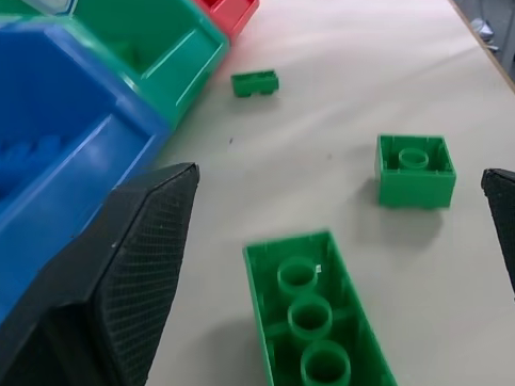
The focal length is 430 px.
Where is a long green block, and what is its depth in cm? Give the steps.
Pixel: (325, 360)
Opposite edges: (261, 337), (366, 318)
Size in pixels = sqrt((366 - 261)^2 + (337 - 318)^2) = 107 px
True size: about 2.9 cm
Distance from the camera = focal length * true size / size in pixels = 430 * 2.9 / 107 = 11.7 cm
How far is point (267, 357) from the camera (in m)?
0.105
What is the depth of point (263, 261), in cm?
13.8
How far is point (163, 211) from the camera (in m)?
0.079
